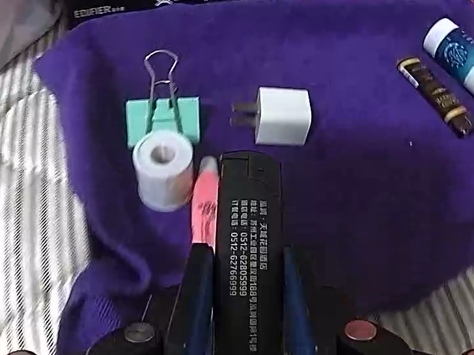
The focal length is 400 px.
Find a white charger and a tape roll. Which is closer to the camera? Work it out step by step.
White charger: at (280, 117), depth ≈ 21.7 cm
Tape roll: at (164, 152), depth ≈ 19.3 cm
Comparison: 19.3 < 21.7
Closer to the camera: tape roll
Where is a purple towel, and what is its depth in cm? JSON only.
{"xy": [396, 202], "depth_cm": 22.0}
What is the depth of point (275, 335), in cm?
10.6
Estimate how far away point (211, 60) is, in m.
0.27
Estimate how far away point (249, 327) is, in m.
0.11
